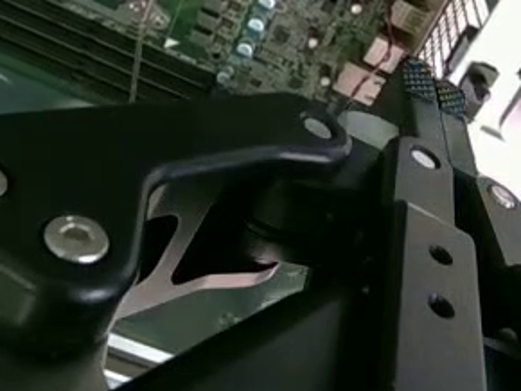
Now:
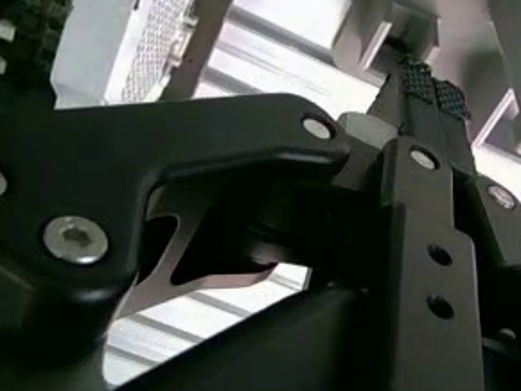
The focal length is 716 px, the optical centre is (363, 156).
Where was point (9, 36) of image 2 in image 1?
hidden
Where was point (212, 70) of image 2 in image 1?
hidden
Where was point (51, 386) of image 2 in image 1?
on the gripper
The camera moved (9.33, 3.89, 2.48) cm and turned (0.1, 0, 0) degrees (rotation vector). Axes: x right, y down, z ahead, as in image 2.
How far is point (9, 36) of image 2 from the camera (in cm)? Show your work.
In image 1: hidden, so can't triangulate
Estimated depth ≈ 34.3 cm
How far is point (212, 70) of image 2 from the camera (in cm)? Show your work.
In image 1: hidden, so can't triangulate
Estimated depth ≈ 39.2 cm
